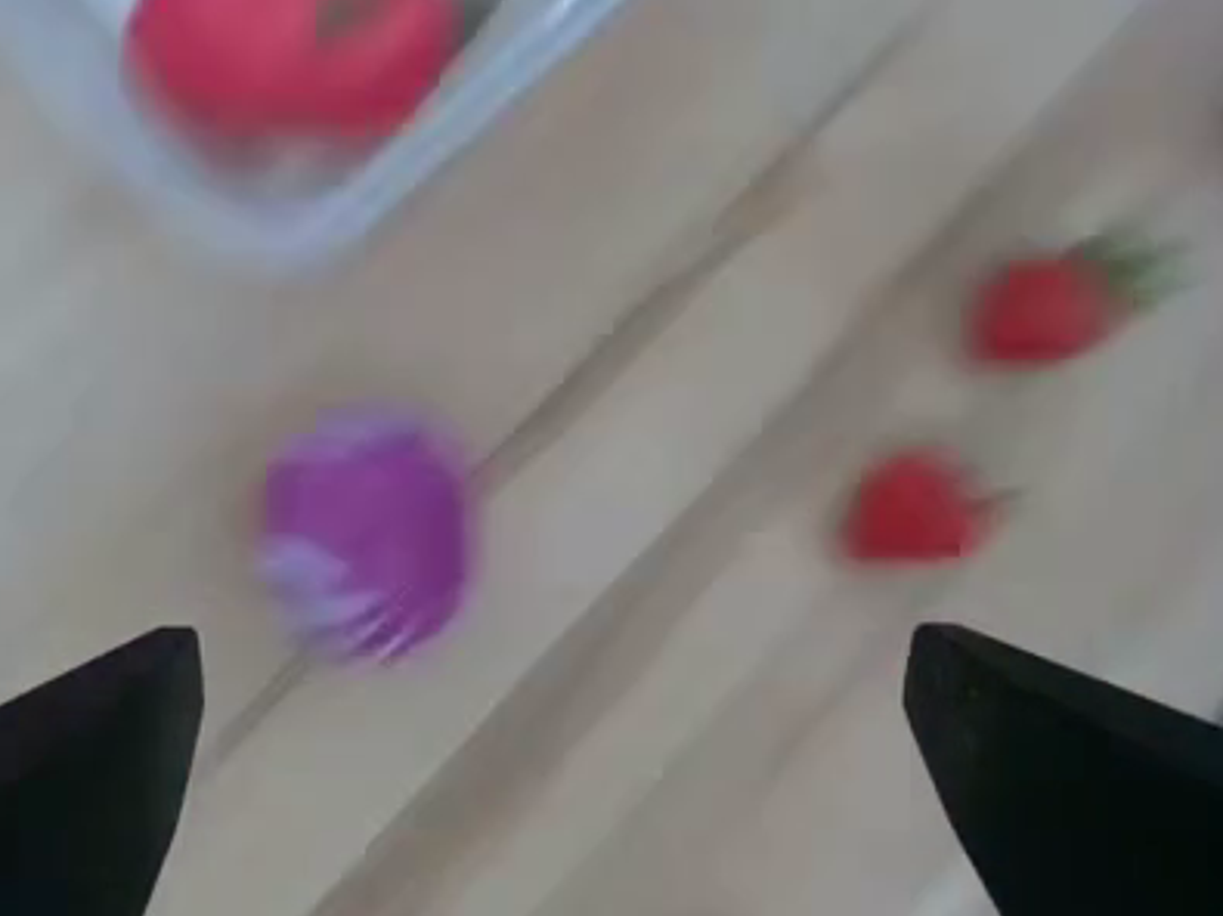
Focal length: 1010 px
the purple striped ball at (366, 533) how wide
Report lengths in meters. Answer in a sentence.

To grasp the purple striped ball at (366, 533), the gripper must open about 0.044 m.

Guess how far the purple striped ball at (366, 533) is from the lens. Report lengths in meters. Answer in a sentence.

The distance between the camera and the purple striped ball at (366, 533) comes out to 0.198 m.

